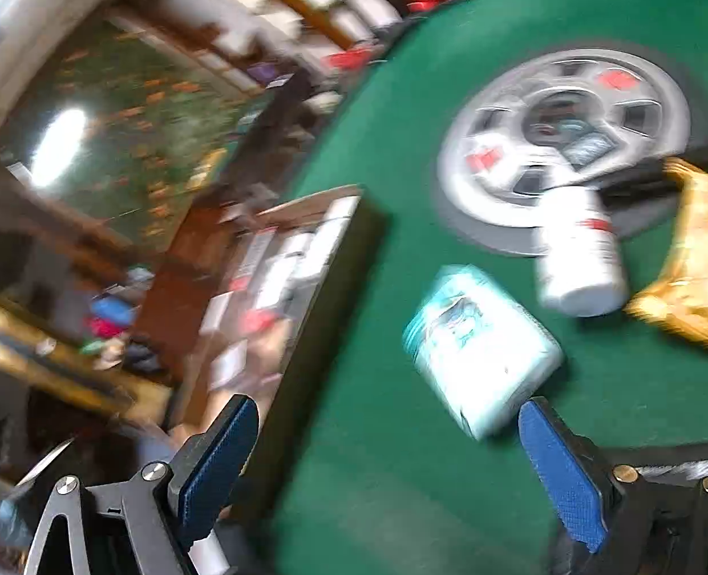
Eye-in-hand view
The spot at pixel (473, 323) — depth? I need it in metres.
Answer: It's 0.166 m away.
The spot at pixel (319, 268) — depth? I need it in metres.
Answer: It's 0.274 m away.
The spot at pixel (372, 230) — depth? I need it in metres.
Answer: It's 0.300 m away.
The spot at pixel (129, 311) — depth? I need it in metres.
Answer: It's 2.538 m away.
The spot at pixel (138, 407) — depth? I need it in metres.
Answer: It's 2.623 m away.
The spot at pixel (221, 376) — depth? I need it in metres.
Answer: It's 0.327 m away.
